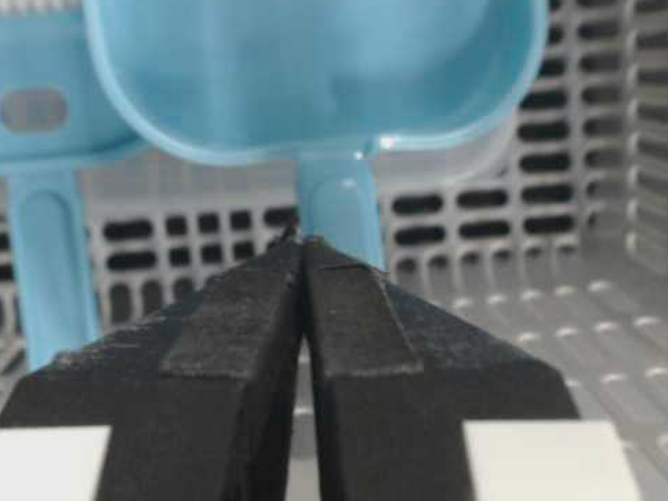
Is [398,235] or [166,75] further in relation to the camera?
[398,235]

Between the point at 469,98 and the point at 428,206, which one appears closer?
the point at 469,98

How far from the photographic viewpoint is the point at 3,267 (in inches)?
15.18

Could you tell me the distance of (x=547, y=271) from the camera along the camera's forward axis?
0.381m

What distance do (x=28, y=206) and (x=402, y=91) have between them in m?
0.130

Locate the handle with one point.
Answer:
(338, 204)

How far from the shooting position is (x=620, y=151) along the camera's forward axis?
37.1 centimetres

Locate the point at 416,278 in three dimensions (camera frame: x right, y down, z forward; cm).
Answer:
(3.6, 1.2, 38.2)

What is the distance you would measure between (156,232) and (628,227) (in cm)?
19.9

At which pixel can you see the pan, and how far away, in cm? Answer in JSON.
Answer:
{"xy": [307, 21], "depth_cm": 28.8}

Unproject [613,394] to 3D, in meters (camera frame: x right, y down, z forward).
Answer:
(0.091, 0.047, 0.290)

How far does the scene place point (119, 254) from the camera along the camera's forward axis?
38.7 cm

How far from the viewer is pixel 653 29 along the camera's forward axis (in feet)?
1.085

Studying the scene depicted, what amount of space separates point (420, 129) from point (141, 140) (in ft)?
0.303

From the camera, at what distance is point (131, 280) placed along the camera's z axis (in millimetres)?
382

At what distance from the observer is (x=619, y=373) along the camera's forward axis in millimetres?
300

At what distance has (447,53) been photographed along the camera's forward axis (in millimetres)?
289

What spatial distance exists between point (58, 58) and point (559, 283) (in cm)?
21.8
